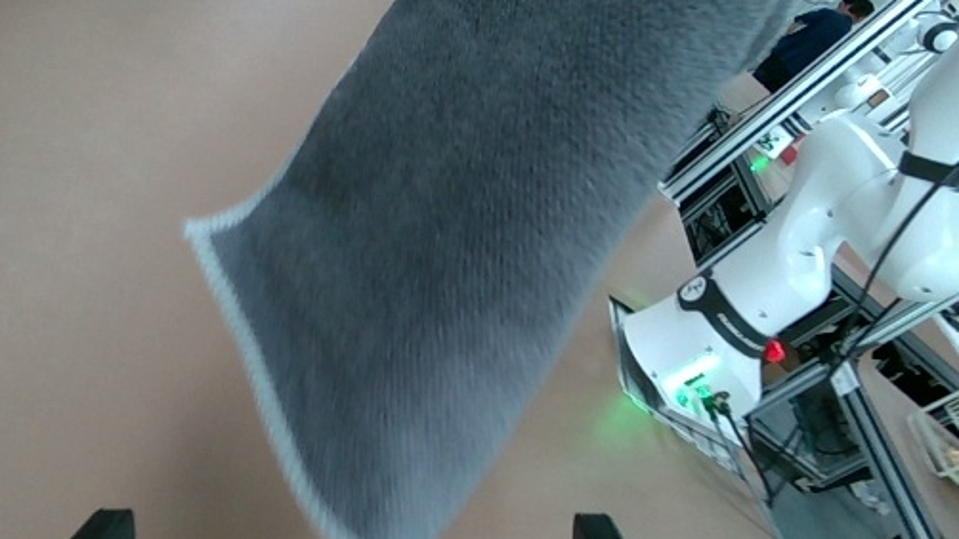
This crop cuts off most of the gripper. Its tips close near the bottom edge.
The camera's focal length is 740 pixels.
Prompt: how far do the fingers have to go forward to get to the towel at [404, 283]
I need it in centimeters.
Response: 7.7cm.

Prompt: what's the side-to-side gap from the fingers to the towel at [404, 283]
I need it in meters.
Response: Right: 0.010m.

